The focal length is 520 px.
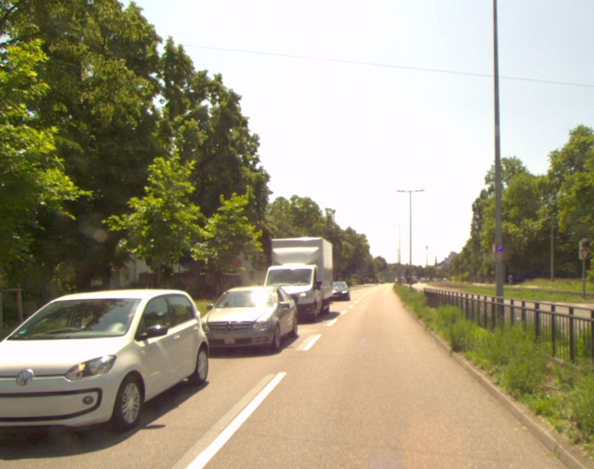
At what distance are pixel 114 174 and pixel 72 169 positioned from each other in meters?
2.38

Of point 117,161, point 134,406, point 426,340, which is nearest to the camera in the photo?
point 134,406

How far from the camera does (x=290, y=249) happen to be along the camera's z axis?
71.9 ft

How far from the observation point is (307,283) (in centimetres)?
1967

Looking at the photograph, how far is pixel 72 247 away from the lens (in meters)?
24.0

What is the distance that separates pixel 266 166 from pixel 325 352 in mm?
33525

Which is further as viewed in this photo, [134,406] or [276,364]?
[276,364]

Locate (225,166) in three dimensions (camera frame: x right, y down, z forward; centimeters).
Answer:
(-475, -463, 3797)

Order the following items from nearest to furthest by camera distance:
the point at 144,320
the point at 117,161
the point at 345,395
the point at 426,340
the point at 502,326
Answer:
the point at 144,320, the point at 345,395, the point at 502,326, the point at 426,340, the point at 117,161

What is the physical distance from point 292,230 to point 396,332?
44.1m

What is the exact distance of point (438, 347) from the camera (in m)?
11.3

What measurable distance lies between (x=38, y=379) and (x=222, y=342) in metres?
5.75

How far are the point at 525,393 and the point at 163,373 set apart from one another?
4330 millimetres

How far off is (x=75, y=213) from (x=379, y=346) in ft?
68.8

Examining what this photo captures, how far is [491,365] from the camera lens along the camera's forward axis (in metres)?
6.96

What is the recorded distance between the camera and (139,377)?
19.3 ft

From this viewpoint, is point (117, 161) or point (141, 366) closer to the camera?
point (141, 366)

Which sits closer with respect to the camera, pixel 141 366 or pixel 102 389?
pixel 102 389

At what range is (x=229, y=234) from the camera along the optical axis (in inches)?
1096

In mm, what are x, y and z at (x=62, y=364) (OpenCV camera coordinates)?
(-2324, 1330, 5461)

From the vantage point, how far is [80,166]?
23753mm

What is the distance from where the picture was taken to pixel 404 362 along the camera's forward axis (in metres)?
9.77

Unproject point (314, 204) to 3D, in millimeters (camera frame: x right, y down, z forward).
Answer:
(2476, -3481, 64862)
